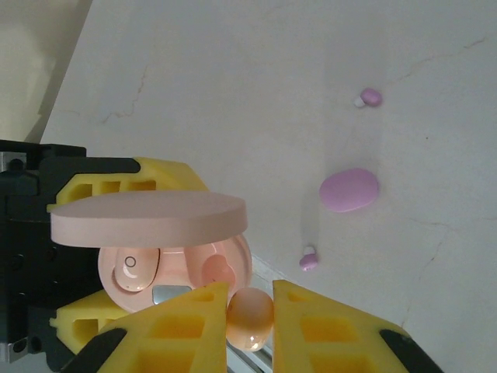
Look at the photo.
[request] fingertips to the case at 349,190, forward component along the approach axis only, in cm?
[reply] Around 20.9 centimetres to go.
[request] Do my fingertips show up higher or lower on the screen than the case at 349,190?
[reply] The fingertips are lower in the photo.
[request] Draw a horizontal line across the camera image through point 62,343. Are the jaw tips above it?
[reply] Yes.
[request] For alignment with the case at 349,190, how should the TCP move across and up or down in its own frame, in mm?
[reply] Shift 102 millimetres right and 72 millimetres down.
